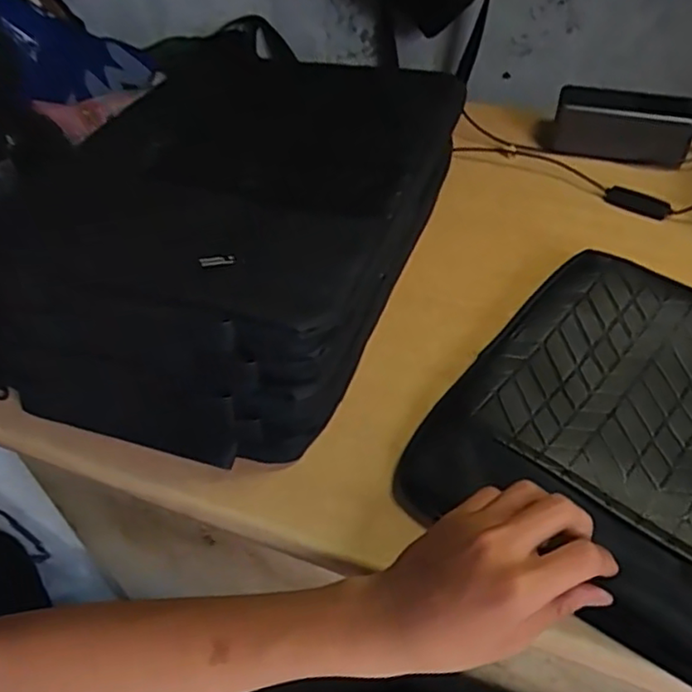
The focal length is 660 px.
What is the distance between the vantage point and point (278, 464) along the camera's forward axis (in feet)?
1.425

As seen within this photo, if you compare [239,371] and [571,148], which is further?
[571,148]

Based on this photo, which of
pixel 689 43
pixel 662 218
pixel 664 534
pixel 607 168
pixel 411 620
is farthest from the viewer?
pixel 689 43

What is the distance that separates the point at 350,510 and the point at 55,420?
220 mm

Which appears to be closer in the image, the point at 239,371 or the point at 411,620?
the point at 411,620

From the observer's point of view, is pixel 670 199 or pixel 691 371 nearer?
pixel 691 371

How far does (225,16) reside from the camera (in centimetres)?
132.3

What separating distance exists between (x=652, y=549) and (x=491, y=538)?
10.9 centimetres

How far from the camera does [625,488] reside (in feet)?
1.287

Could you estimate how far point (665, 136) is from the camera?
66.2cm

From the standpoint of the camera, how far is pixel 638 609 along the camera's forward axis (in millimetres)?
339

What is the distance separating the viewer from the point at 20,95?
1165 mm

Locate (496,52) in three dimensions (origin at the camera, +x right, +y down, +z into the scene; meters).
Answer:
(0.271, -0.526, 1.216)

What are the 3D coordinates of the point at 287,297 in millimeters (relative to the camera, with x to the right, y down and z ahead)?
(-34, -28, 384)

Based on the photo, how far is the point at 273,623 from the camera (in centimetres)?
34.9

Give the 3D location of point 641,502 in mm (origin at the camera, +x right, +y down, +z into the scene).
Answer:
(174, 93, 385)

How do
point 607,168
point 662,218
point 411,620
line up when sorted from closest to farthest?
1. point 411,620
2. point 662,218
3. point 607,168

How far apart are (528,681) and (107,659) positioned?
29.8cm

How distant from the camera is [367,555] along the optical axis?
0.389 metres

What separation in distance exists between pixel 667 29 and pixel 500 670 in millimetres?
1068

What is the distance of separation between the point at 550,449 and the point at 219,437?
20.9 cm

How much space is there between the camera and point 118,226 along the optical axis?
0.575 m

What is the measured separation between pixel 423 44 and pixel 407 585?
1092mm
